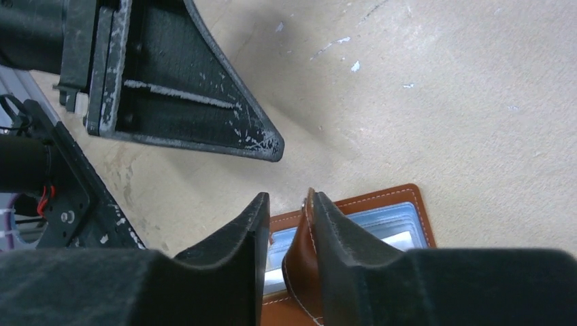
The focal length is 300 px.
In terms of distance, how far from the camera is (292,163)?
0.210 m

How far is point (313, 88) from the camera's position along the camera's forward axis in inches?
8.13

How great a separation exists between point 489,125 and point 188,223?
0.741ft

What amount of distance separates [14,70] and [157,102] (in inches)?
17.48

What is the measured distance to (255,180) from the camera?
8.76 inches

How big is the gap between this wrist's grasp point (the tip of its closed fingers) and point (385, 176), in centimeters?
6.6

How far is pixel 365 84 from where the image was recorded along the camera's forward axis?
19.0 cm

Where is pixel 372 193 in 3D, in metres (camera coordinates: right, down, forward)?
(0.048, 0.015, 0.181)

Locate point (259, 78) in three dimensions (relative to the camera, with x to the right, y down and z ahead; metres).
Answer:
(-0.027, -0.069, 0.228)

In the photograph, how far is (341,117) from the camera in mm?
196

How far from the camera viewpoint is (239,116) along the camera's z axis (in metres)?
0.145

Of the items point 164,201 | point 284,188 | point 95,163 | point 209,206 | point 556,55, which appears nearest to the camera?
point 556,55

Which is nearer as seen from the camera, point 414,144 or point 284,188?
point 414,144

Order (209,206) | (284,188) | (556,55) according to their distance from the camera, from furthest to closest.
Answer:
(209,206)
(284,188)
(556,55)

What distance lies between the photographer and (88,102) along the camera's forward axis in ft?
0.379

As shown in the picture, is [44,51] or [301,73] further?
[301,73]

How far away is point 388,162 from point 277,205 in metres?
0.082

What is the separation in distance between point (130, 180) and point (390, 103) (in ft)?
0.818

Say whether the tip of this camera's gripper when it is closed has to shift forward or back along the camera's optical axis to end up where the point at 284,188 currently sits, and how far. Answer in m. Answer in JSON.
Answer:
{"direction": "forward", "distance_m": 0.061}

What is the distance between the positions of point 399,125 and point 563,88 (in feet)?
0.260

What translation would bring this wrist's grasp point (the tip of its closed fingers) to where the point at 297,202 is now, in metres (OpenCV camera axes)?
(0.004, 0.009, 0.056)

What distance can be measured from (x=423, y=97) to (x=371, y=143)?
4.0 cm

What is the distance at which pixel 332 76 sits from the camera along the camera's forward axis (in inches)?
7.91

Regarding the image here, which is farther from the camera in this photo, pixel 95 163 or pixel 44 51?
pixel 95 163

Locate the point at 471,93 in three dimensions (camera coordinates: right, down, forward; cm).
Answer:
(9.9, -4.2, 16.3)

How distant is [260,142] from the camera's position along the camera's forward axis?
0.150 m

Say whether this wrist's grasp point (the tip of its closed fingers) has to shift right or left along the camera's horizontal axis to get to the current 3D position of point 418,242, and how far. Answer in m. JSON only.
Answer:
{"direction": "right", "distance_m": 0.070}
